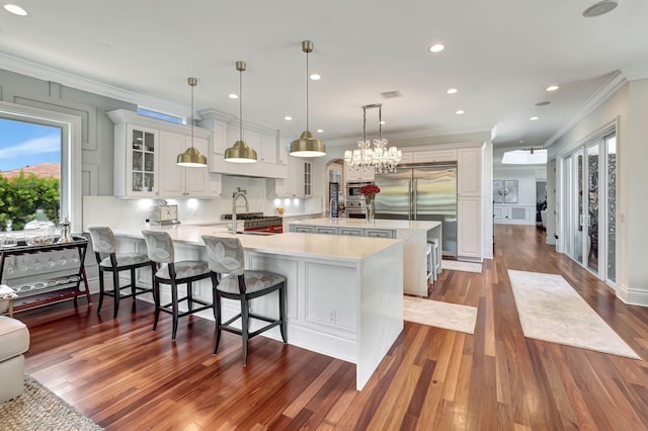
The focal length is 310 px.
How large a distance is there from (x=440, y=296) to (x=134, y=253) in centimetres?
393

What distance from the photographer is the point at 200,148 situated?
5.12 m

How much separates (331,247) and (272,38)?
2.01 m

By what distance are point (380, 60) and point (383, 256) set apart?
217 cm

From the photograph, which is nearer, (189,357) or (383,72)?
(189,357)

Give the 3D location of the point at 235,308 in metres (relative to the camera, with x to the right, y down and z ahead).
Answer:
(-0.88, 0.92, 3.08)

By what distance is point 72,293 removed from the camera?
3531 millimetres

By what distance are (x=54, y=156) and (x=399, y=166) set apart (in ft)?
19.0

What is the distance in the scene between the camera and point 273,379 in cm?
220

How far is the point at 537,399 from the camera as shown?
6.52ft

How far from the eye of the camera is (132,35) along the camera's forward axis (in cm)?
282

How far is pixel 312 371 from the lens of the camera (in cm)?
230

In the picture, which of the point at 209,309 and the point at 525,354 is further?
the point at 209,309

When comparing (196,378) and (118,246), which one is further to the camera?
(118,246)

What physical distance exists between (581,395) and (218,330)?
103 inches

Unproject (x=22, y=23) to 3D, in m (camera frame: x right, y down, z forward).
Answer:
(-2.56, -1.63, 2.64)

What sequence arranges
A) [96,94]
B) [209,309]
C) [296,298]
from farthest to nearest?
[96,94], [209,309], [296,298]

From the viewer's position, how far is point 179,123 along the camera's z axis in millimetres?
4914

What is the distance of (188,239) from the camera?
10.1ft

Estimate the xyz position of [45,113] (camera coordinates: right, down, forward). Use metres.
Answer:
(-3.21, -1.17, 3.58)

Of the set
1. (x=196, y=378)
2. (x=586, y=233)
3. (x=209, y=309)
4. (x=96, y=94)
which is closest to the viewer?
(x=196, y=378)

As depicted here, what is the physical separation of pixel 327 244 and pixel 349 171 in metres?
5.65

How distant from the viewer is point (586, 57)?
10.8 feet
